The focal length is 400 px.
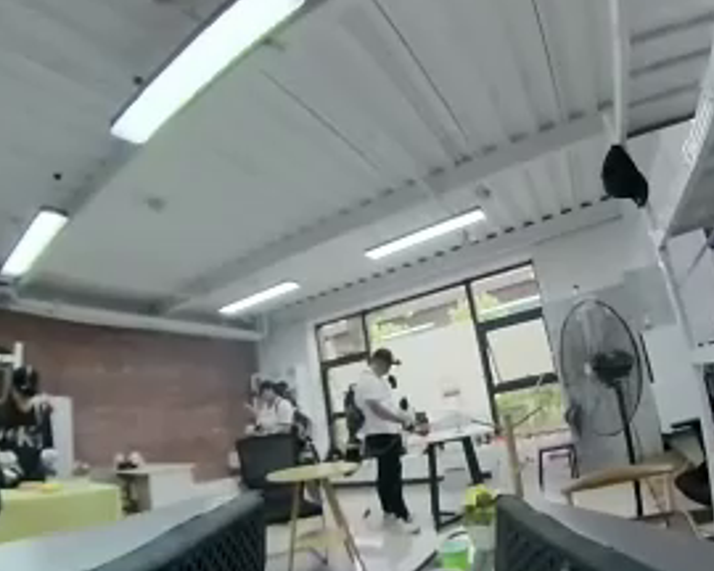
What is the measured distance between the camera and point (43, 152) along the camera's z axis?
2246 mm

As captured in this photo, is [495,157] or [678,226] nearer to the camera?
[678,226]

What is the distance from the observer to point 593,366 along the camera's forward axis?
2.01 meters

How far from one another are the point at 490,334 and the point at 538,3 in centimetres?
371.6

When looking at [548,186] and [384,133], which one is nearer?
[384,133]

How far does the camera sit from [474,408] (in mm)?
4560

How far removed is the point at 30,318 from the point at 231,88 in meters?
3.81

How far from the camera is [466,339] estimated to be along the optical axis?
480.5cm

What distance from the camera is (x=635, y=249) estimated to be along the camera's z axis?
386.4 centimetres

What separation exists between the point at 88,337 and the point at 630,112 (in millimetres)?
5523

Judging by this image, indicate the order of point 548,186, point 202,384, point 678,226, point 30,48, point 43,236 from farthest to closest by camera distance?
1. point 202,384
2. point 548,186
3. point 43,236
4. point 30,48
5. point 678,226

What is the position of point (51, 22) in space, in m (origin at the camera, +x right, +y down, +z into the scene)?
(-1.482, -1.292, 1.490)

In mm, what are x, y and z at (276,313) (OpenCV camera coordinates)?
(-1157, 394, 5661)

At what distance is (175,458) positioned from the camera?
4.79 metres

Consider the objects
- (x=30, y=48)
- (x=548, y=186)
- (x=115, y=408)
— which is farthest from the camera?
(x=115, y=408)

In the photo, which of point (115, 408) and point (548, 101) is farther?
point (115, 408)

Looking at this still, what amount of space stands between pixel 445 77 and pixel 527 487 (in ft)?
11.91

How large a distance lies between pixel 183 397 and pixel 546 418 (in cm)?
471.3

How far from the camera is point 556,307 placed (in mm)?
4034

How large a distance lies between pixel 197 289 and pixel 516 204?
3848 mm

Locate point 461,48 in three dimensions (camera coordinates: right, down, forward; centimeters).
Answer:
(60.0, -139.1, 212.0)

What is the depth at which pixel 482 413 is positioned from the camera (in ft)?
14.76

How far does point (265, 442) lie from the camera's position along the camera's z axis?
295.7cm
